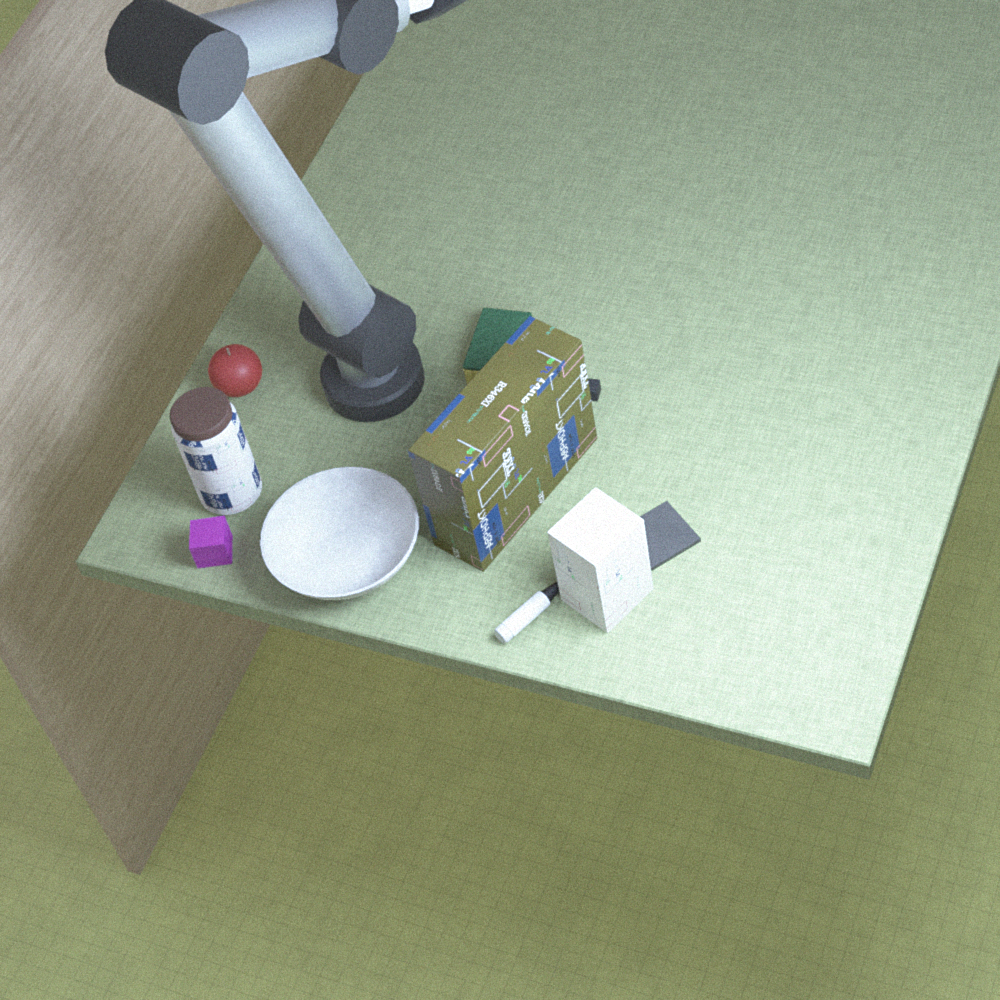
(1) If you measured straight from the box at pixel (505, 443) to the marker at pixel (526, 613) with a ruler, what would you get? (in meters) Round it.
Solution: 0.2m
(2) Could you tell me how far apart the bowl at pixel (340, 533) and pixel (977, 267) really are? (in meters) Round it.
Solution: 0.8m
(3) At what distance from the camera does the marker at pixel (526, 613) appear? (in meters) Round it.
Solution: 2.2m
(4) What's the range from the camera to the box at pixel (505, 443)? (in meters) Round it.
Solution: 2.2m
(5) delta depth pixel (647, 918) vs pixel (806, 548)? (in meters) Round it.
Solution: 0.7m
